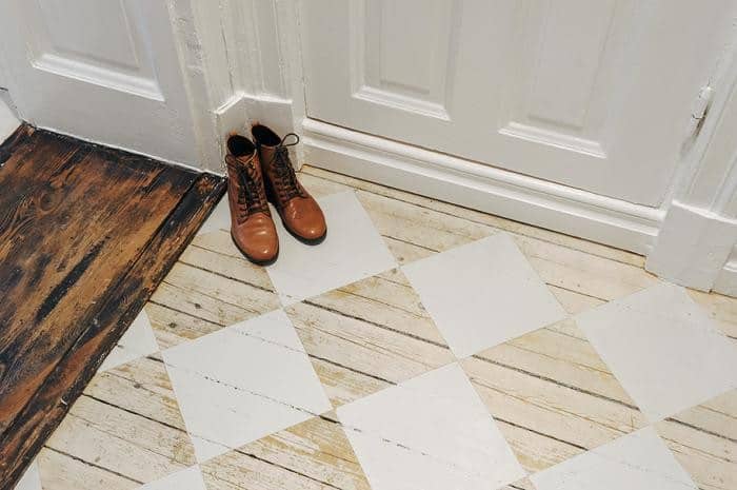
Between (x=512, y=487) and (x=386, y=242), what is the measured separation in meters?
0.61

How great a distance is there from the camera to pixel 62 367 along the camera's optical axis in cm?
141

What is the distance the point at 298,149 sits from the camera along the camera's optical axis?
5.85ft

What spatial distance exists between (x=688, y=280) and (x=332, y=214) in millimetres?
788

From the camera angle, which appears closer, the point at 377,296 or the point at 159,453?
the point at 159,453

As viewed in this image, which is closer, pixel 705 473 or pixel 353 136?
pixel 705 473

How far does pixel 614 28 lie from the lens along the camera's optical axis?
1323 millimetres

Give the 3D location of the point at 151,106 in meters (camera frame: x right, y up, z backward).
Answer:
(-0.50, 0.32, -1.68)

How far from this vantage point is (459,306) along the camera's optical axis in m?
1.53

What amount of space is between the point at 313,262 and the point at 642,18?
0.81 meters

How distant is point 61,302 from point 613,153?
1173 millimetres

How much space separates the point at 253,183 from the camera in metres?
1.60

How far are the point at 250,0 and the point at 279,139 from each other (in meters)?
0.31

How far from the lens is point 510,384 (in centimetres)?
140

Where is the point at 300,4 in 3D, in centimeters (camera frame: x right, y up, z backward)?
(-14, 50, -154)

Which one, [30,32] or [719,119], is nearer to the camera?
[719,119]

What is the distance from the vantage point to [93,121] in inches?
70.9

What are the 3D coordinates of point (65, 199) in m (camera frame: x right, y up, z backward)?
(-0.71, 0.11, -1.73)

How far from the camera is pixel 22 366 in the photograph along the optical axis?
4.65ft

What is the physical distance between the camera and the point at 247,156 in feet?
5.17

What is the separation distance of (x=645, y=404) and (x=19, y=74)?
5.18 feet
